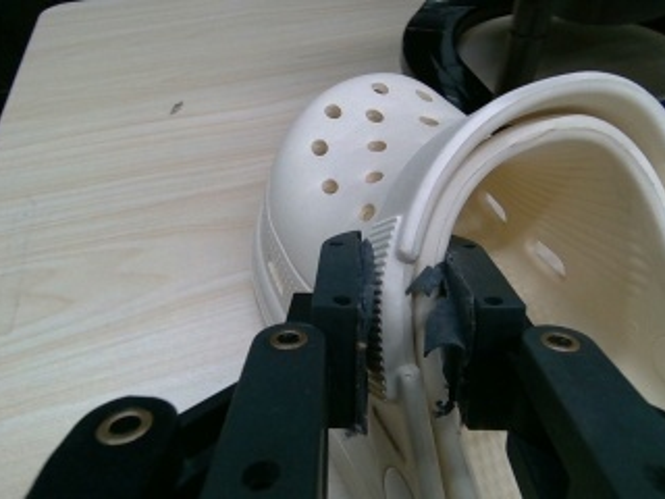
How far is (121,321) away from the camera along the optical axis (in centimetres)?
19.9

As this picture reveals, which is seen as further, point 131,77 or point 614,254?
point 131,77

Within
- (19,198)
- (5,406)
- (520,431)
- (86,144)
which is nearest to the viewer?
(520,431)

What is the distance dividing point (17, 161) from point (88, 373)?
0.539 feet

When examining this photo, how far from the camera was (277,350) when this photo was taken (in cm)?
6.8

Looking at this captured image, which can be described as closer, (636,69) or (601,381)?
(601,381)

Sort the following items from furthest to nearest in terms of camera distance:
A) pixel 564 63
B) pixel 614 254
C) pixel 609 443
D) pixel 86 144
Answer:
1. pixel 564 63
2. pixel 86 144
3. pixel 614 254
4. pixel 609 443

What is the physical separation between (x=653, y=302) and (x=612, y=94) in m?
0.060

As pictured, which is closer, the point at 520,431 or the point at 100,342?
the point at 520,431

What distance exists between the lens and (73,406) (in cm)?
17.5

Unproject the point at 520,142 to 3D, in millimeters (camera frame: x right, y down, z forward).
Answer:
(41, -23, 95)

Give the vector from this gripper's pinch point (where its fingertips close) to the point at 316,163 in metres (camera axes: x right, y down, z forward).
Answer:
(-0.022, -0.038, 0.049)

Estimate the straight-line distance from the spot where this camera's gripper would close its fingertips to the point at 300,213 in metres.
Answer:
0.053

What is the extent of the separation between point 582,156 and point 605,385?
0.072 metres

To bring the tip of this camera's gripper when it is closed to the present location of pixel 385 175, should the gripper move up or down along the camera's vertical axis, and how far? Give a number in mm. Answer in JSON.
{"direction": "up", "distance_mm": 31}

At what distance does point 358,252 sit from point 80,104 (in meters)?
0.300

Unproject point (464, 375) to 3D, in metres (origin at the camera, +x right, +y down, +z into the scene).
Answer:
(0.023, 0.022, 0.076)

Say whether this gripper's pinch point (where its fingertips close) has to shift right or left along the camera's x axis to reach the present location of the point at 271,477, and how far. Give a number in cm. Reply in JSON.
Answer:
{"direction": "left", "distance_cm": 2.4}

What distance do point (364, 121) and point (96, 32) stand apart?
331mm

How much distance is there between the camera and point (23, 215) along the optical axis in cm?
24.7

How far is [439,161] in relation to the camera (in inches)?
3.55

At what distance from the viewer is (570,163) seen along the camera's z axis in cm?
11.7

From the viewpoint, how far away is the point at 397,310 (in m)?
0.085

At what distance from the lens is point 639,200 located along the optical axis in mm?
108

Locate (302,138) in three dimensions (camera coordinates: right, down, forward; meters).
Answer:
(-0.011, -0.042, 0.170)

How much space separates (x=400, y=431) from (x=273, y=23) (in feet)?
1.258

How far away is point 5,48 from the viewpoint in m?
1.243
